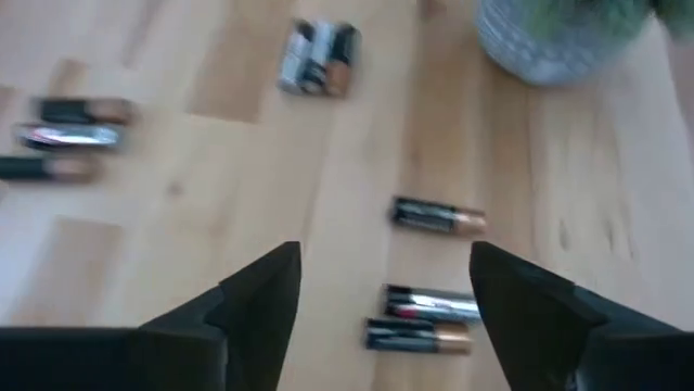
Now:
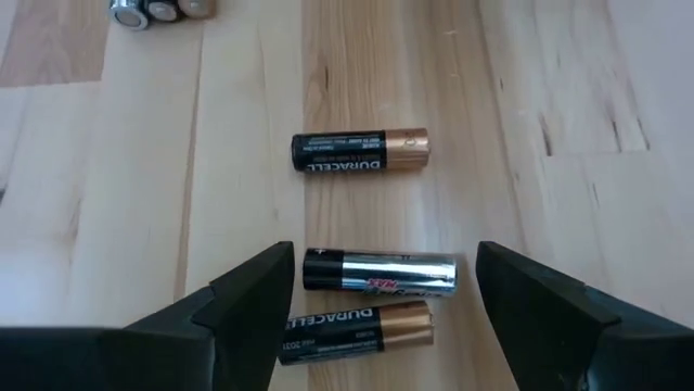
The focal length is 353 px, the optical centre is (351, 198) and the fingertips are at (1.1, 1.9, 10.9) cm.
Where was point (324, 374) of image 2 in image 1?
[386, 362]
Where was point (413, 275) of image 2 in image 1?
[456, 307]
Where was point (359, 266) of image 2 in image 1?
[422, 297]
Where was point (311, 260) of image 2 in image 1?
[393, 290]
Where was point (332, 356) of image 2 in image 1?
[398, 349]
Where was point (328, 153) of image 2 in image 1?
[414, 213]
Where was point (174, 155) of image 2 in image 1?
[302, 189]
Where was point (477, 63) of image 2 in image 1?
[523, 170]
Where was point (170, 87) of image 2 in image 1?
[307, 141]
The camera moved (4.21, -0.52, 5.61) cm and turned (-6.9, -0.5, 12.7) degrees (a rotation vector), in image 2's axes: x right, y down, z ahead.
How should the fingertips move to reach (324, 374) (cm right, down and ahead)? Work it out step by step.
Match in image 1: (386, 362)
Lens distortion: small
With the camera's turn undone = (386, 362) rotated by (6.9, 0.5, -12.7) degrees = (417, 302)
Disparity in x = 417 - 324 = 93 px
Pixels from centre = 417 - 351 = 66 px
Depth = (focal length * move right - pixels from centre * move ahead) / disparity = (353 * 4.21 - 66 * 5.61) / 93 = (1486.13 - 370.26) / 93 = 1115.87 / 93 = 12.0 cm
Right of the camera = (x - centre x) * depth / focal length = (324 - 351) * 12.0 / 353 = -0.9 cm
Down from the camera = (y - centre y) * depth / focal length = (374 - 198) * 12.0 / 353 = 6.0 cm
From the fingertips = (right, down, depth) - fingertips = (-0.9, 6.0, 12.0) - (1.1, 1.9, 10.9) = (-2.0, 4.1, 1.1) cm
Between the fingers? no
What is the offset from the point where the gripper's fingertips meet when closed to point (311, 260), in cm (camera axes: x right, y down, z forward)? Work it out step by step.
Match in image 1: (393, 290)
Lens distortion: small
With the camera's turn undone = (393, 290) rotated by (6.9, 0.5, -12.7) degrees = (409, 235)
Disparity in x = 409 - 311 = 98 px
Pixels from centre = 409 - 351 = 58 px
Depth = (focal length * move right - pixels from centre * move ahead) / disparity = (353 * 4.21 - 58 * 5.61) / 98 = (1486.13 - 325.38) / 98 = 1160.75 / 98 = 11.8 cm
Right of the camera = (x - centre x) * depth / focal length = (311 - 351) * 11.8 / 353 = -1.3 cm
Down from the camera = (y - centre y) * depth / focal length = (260 - 198) * 11.8 / 353 = 2.1 cm
From the fingertips = (right, down, depth) - fingertips = (-1.3, 2.1, 11.8) - (1.1, 1.9, 10.9) = (-2.4, 0.2, 0.9) cm
Between the fingers? maybe
